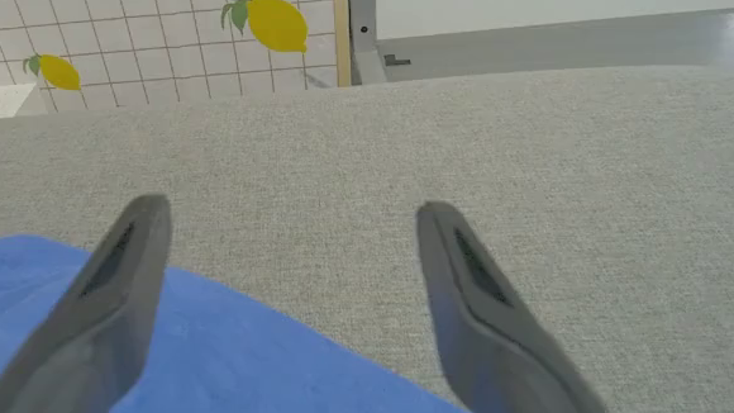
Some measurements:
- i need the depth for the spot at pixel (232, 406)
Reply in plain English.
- Estimated at 20.9 centimetres.
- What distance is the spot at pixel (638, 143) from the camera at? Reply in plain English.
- Roughly 34.5 centimetres from the viewpoint.
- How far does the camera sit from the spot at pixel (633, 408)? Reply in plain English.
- Approximately 21.9 centimetres.
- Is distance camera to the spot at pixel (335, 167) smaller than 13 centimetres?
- no
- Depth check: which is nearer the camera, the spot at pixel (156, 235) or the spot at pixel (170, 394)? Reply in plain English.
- The spot at pixel (156, 235), it seems.
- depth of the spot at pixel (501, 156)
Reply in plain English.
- I'd say 33.0 centimetres.
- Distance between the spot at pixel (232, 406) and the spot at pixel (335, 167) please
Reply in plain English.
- About 14.4 centimetres, straight-line.
